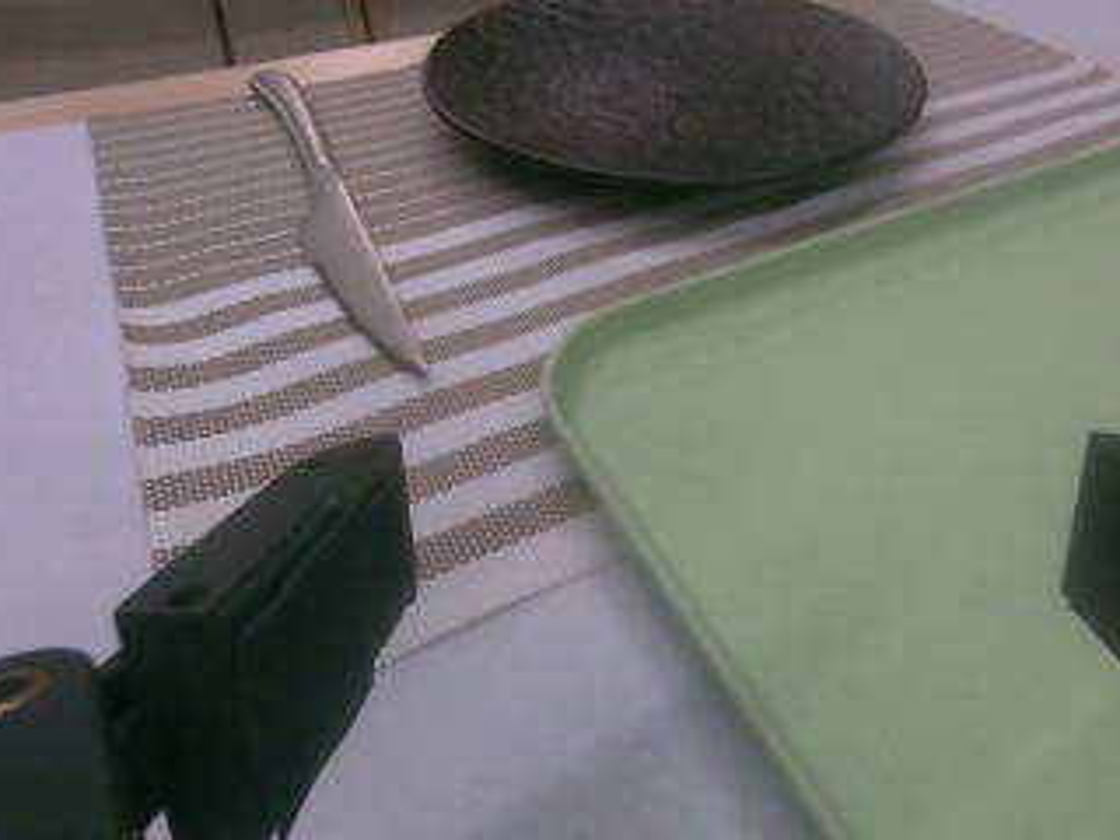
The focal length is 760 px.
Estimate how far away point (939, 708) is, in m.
0.15
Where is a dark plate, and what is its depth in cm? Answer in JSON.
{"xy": [642, 92], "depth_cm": 32.5}
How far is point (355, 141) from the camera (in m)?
0.31
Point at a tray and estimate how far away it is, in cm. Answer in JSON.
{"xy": [827, 411], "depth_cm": 20.6}
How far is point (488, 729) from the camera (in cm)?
14.7
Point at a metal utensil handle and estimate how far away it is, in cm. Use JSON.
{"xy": [274, 85], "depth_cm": 33.5}
